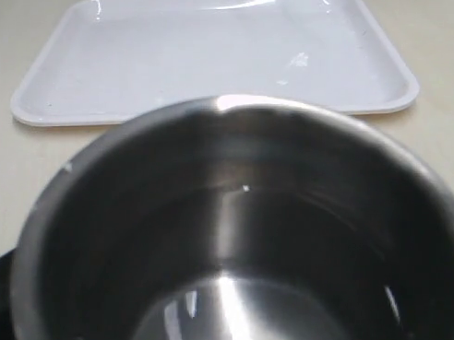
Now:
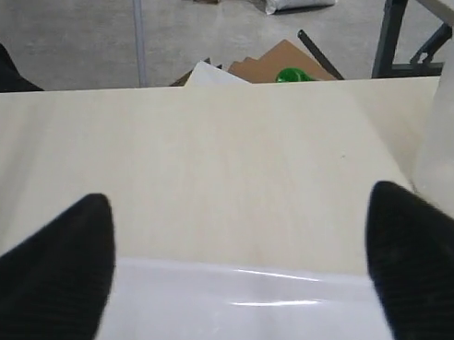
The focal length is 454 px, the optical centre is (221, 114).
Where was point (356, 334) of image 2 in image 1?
[265, 17]
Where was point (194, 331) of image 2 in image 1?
[161, 24]
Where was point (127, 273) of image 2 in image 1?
[113, 4]
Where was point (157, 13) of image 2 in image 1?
out of view
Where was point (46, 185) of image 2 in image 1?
out of view
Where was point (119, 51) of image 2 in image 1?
hidden
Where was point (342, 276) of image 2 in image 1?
out of view
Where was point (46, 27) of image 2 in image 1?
hidden
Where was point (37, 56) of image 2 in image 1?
hidden
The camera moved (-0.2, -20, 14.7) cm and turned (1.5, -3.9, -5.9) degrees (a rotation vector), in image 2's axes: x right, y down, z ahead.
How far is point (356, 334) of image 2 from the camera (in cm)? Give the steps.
Same point in image 1: (265, 17)
Lens distortion: small
Without the rotation = (265, 17) rotated by (-1.5, 3.9, 5.9) degrees = (305, 35)
Shift in y = 35 - 334 = -299 px
Pixels from centre = 35 - 114 = -79 px
Depth = (focal length × move down - pixels from centre × move ahead) / shift = (454 × (-20) - (-79) × 14.7) / (-299) = (-9080 - (-1161.3)) / (-299) = -7918.7 / (-299) = 26.5 cm
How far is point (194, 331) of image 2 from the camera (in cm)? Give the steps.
Same point in image 1: (161, 24)
Lens distortion: small
Without the rotation = (161, 24) rotated by (-1.5, 3.9, 5.9) degrees = (201, 33)
Shift in y = 33 - 331 = -298 px
Pixels from centre = 33 - 114 = -81 px
Depth = (focal length × move down - pixels from centre × move ahead) / shift = (454 × (-20) - (-81) × 14.7) / (-298) = (-9080 - (-1190.7)) / (-298) = -7889.3 / (-298) = 26.5 cm
